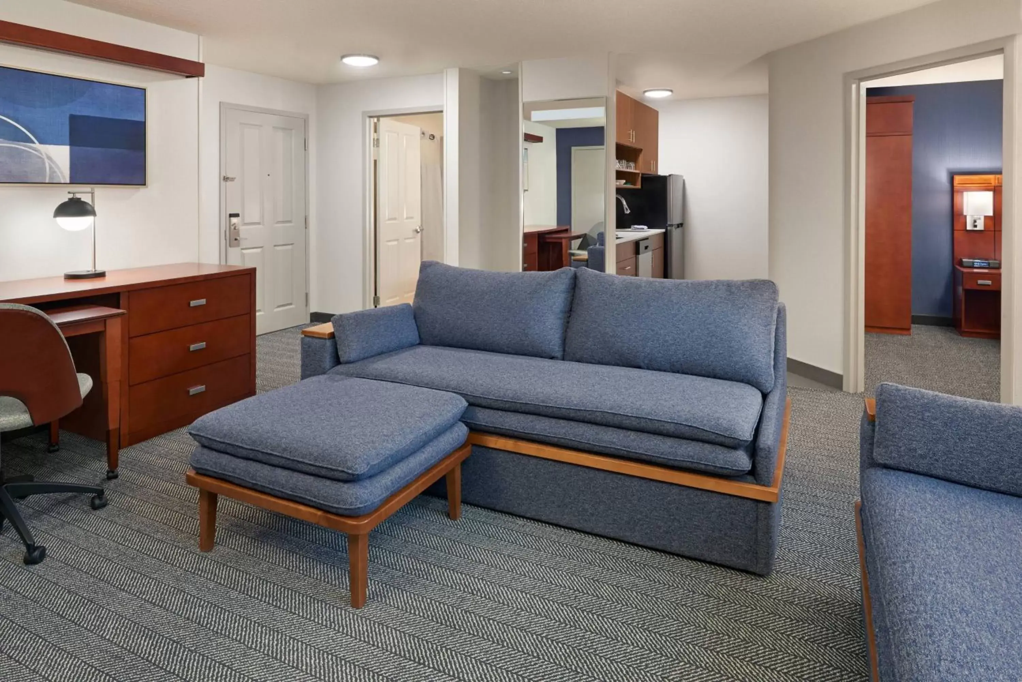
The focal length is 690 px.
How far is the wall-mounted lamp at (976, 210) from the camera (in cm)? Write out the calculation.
Edges: (978, 190), (978, 230)
Actual span ≈ 35.1 cm
Span in the image = 230 − 190 = 40 px
Distance from the camera = focal length × actual span / span in the image = 690 × 35.1 / 40 = 605.5 cm
